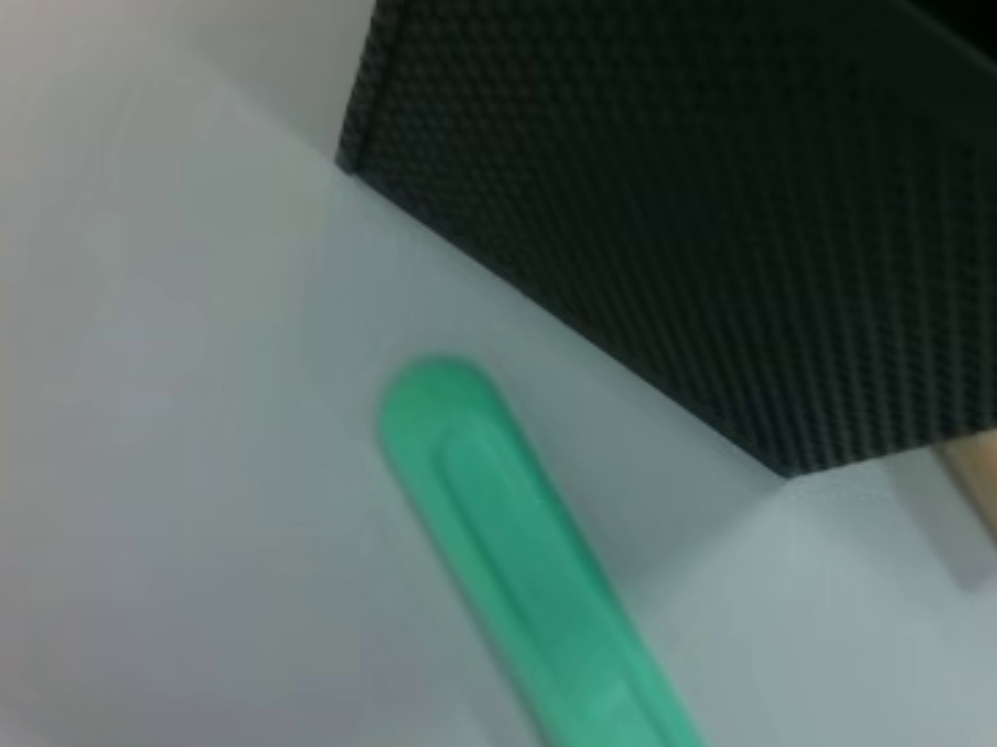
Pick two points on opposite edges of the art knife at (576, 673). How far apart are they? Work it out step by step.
True size ≈ 1.6 cm
Edges: (522, 705), (638, 637)
Size in pixels = √((638 - 522)² + (705 - 637)²) = 134 px
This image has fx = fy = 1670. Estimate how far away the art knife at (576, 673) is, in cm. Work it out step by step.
Depth = focal length · true size / size in pixels = 1670 · 1.6 / 134 = 19.9 cm
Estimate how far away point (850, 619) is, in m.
0.215
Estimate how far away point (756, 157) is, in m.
0.142
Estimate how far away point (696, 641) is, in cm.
21.0
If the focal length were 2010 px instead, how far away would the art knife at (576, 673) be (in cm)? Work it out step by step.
Depth = focal length · true size / size in pixels = 2010 · 1.6 / 134 = 24.0 cm
